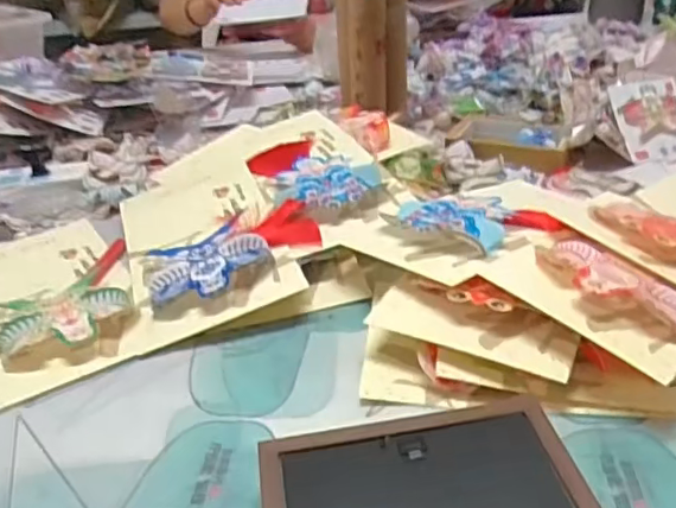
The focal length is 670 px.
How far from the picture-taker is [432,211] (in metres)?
0.683

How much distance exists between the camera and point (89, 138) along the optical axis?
109.5 centimetres

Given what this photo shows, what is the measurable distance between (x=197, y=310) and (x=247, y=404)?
5.39 inches

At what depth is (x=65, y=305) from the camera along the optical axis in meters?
0.675

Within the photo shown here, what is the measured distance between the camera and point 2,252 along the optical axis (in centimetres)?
83.2

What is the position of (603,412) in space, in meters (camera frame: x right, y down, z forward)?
(0.211, 0.126, 0.530)

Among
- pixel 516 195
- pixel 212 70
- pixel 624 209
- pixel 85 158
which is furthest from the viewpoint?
pixel 212 70

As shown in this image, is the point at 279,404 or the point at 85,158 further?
the point at 85,158

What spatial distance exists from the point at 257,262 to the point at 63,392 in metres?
0.226

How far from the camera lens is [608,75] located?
114.0cm

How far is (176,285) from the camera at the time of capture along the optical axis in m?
0.694

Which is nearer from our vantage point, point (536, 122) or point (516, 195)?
point (516, 195)

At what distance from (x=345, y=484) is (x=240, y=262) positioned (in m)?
0.324

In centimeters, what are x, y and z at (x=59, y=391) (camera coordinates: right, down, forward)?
(-24.7, 12.2, 59.2)

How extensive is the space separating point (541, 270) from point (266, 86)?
3.067ft

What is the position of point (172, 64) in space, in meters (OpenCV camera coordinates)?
(-0.327, -0.374, 1.317)

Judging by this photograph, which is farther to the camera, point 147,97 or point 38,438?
point 147,97

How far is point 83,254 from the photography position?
0.820 m

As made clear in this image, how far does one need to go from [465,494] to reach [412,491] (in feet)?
0.108

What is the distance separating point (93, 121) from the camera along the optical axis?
44.13 inches

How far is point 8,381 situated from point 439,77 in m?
1.011

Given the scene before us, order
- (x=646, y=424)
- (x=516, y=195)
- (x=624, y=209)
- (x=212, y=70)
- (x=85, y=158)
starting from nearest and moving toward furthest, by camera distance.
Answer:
1. (x=646, y=424)
2. (x=624, y=209)
3. (x=516, y=195)
4. (x=85, y=158)
5. (x=212, y=70)

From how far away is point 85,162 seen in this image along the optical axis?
1.028m
